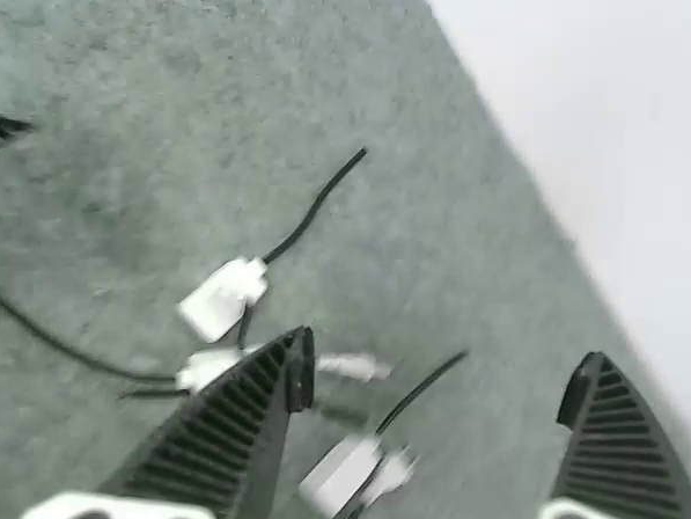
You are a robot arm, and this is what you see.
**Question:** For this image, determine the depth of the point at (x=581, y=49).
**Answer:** 407 millimeters

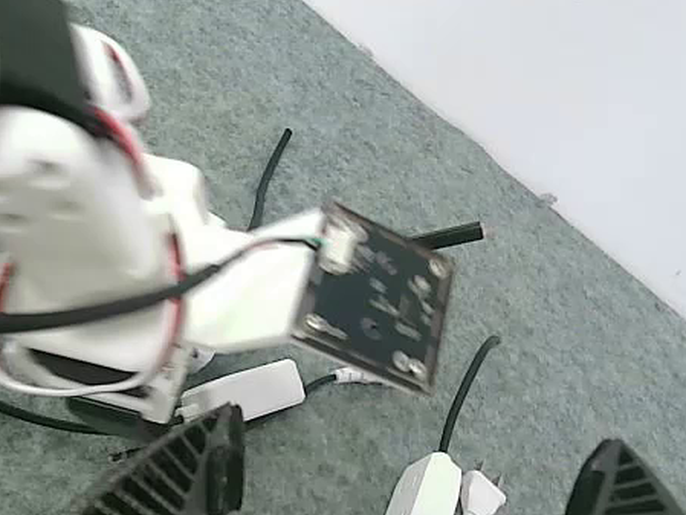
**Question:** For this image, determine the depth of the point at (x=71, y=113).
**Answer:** 127 millimeters

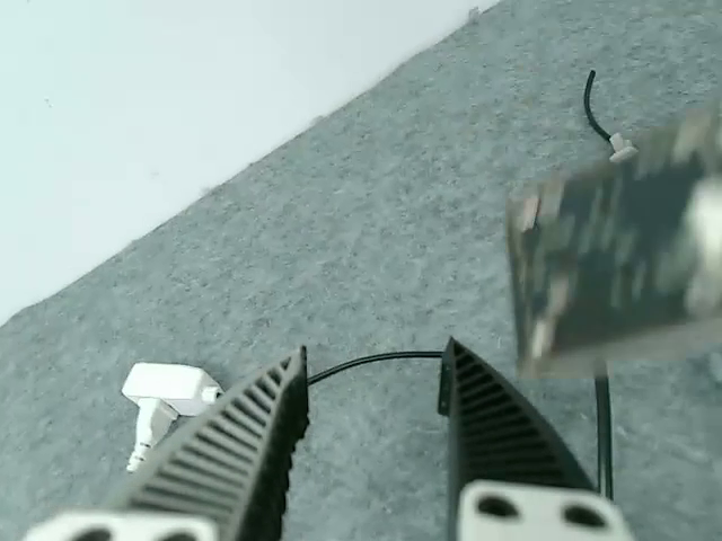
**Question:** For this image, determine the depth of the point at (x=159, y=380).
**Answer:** 291 millimeters

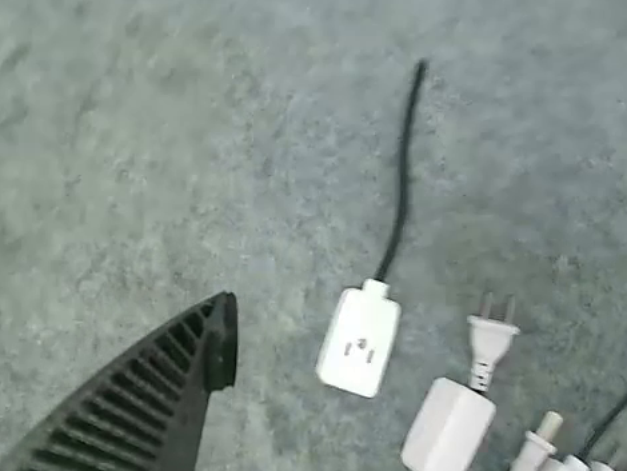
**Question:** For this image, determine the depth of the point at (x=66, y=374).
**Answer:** 297 millimeters

